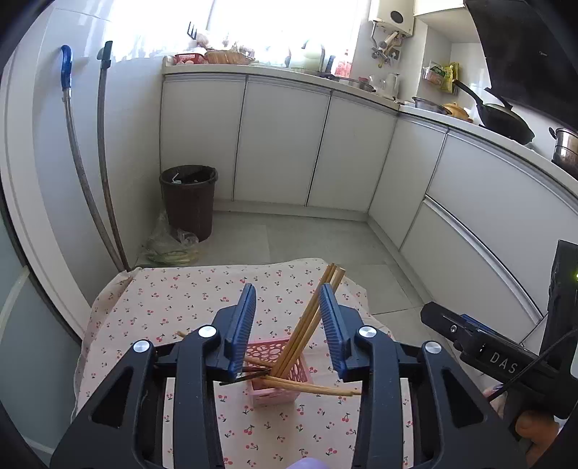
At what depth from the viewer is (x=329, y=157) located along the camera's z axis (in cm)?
108.5

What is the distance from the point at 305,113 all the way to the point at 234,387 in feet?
3.464

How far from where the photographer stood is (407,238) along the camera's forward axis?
962mm

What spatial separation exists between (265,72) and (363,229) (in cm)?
103.2

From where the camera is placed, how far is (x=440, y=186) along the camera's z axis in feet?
2.453

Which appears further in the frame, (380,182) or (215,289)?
(380,182)

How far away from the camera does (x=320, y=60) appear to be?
1085mm

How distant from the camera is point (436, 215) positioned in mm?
779

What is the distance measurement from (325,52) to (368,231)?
1.209 m

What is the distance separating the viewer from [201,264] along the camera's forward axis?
2.788 feet

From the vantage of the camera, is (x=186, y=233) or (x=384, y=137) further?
(x=384, y=137)

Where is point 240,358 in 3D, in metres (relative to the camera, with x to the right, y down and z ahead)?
(-0.019, 0.048, 0.075)

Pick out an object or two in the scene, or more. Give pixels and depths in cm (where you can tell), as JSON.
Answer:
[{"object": "pink perforated basket", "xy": [274, 396]}, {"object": "brown bin", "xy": [188, 198], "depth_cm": 79.6}, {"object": "cherry-print tablecloth", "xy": [173, 296], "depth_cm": 39.7}]

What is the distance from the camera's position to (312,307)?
0.259 metres

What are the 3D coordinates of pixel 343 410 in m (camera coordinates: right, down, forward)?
(0.086, 0.280, 0.268)

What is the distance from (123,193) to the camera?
63.2cm

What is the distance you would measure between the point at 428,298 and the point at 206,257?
3.216 feet

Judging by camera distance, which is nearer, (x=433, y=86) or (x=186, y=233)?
(x=186, y=233)
